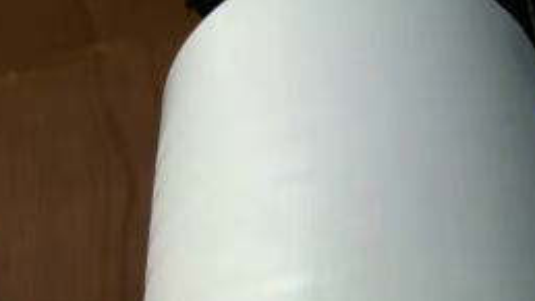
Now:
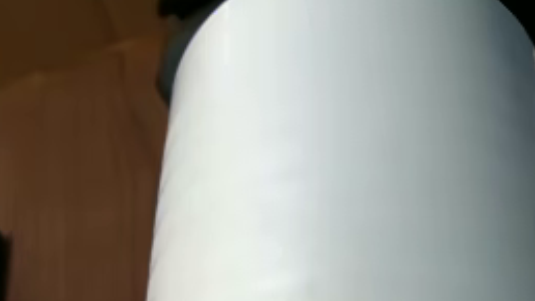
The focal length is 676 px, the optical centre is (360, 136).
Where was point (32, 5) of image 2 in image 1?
[10, 2]
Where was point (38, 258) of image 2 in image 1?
[7, 259]
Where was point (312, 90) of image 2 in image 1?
moved
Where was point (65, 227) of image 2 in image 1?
[36, 228]
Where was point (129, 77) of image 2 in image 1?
[107, 79]
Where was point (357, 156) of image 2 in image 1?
moved
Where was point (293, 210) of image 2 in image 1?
moved
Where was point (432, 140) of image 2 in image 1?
moved
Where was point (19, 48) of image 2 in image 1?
out of view
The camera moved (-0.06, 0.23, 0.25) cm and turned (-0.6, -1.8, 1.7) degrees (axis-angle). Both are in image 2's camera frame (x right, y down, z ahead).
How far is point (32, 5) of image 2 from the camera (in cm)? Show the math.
Same point in image 1: (10, 2)
Lens distortion: small
Corrected for the turn = (10, 2) rotated by (0.6, 1.8, -1.7) degrees = (32, 7)
Shift in y = 7 - 5 = 2 px, too small to triangulate
Depth: about 91.7 cm
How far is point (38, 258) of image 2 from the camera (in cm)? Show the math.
Same point in image 1: (7, 259)
Lens distortion: small
Corrected for the turn = (7, 259) rotated by (0.6, 1.8, -1.7) degrees = (38, 260)
Shift in y = 260 - 258 = 2 px, too small to triangulate
Depth: about 62.9 cm
